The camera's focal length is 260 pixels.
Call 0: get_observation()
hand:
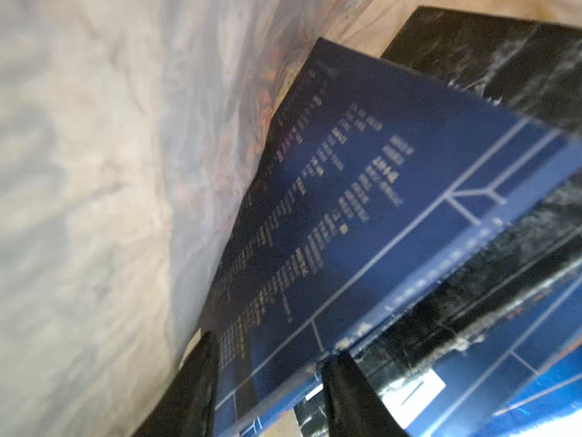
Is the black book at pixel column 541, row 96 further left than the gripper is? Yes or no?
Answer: no
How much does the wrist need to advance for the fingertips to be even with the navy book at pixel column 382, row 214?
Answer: 0.7 cm
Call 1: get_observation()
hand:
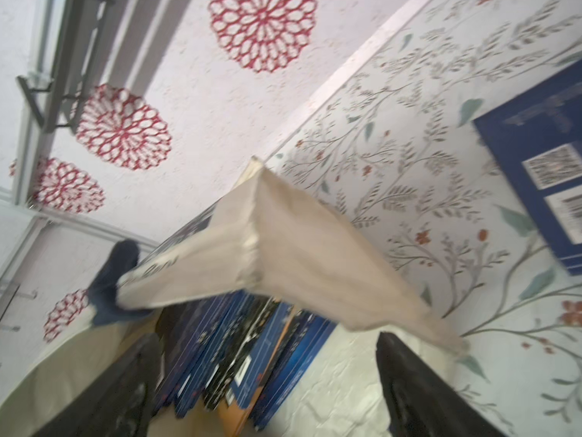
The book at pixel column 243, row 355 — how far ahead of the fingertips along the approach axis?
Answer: 12.4 cm
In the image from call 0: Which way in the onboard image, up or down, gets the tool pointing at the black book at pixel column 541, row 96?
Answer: up
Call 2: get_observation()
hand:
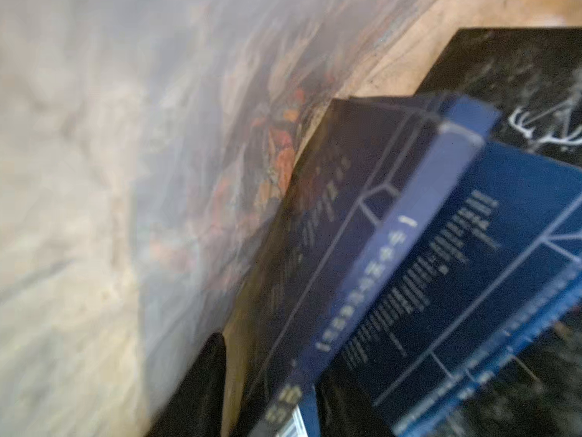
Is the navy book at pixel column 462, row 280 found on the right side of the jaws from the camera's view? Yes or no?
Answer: yes
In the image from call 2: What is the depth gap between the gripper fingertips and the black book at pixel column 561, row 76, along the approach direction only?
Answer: 5.3 cm
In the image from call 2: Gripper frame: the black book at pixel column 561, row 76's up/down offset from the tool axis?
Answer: 8.4 cm up
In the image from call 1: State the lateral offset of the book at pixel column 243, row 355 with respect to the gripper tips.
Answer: 3.1 cm left
